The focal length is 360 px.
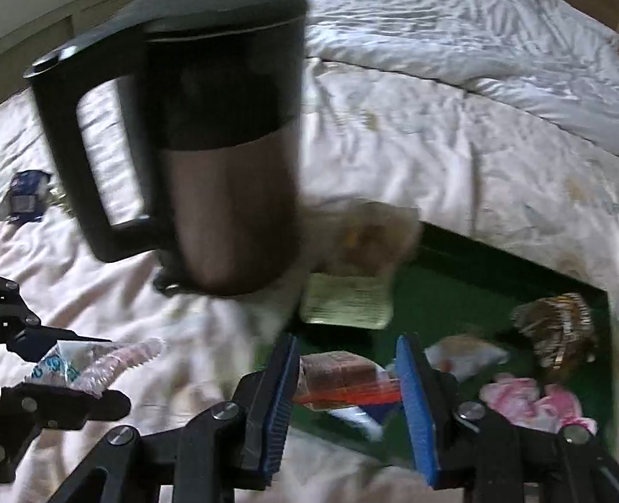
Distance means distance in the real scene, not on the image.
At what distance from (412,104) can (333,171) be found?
0.253 metres

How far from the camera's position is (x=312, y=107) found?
20.03 inches

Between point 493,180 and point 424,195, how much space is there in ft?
0.403

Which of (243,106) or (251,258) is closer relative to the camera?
(243,106)

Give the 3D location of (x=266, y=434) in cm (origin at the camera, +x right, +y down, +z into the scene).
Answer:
(-1.1, 4.2, 7.4)

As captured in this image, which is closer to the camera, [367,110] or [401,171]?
[401,171]

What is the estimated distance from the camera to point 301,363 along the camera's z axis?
117mm

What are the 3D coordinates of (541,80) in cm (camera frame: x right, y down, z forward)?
(53.1, -40.5, 64.1)

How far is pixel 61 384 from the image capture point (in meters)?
0.117

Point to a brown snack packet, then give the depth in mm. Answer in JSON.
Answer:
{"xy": [340, 373], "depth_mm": 115}

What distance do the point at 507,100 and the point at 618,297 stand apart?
1.601 feet

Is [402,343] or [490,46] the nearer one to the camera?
[402,343]

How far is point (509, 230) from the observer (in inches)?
14.55

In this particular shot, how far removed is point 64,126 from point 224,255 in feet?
0.542

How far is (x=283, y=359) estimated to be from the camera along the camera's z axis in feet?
0.342

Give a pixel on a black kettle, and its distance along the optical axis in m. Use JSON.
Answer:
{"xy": [217, 140], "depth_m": 0.199}

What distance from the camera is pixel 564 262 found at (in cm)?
34.1

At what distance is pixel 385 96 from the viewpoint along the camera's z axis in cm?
56.5

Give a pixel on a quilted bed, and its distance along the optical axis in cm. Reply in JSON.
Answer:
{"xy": [532, 152], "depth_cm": 50.4}

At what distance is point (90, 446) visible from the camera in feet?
0.683

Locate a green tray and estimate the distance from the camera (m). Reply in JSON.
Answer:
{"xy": [473, 279], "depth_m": 0.328}
